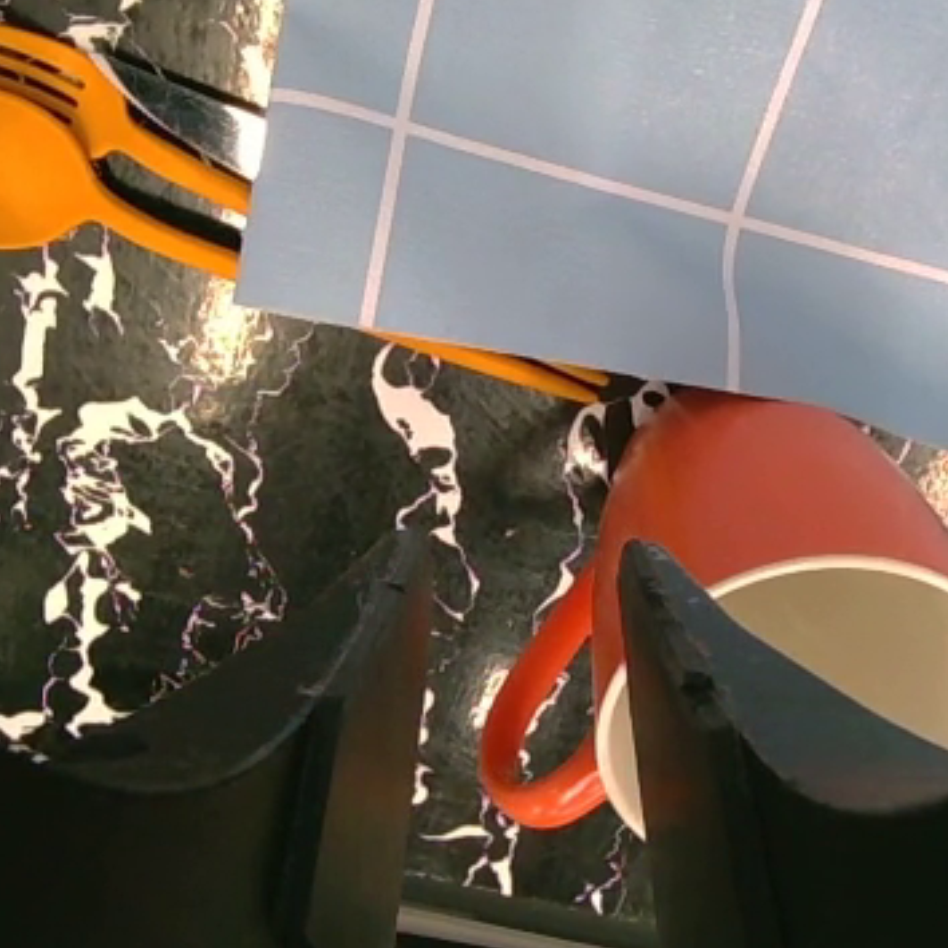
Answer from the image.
What's the along-axis gap between the gripper tips and the cup?
2.8 cm

How far is the cup laterally from where the fingertips are?
4.8 cm right

